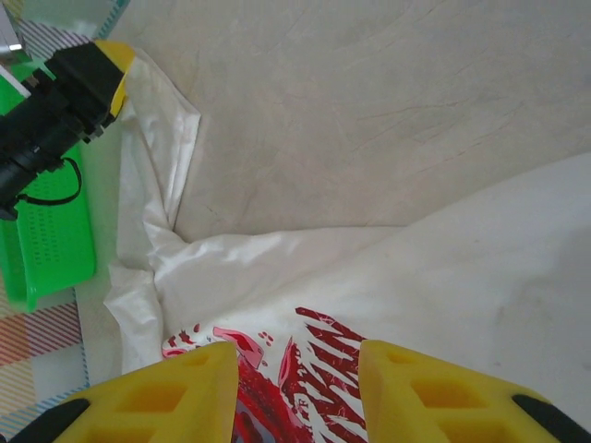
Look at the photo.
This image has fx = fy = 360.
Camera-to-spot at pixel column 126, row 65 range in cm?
34.1 centimeters
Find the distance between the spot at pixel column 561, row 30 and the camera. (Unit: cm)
13.9 centimeters
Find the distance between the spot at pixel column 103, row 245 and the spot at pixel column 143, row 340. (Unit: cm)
18.9 centimeters
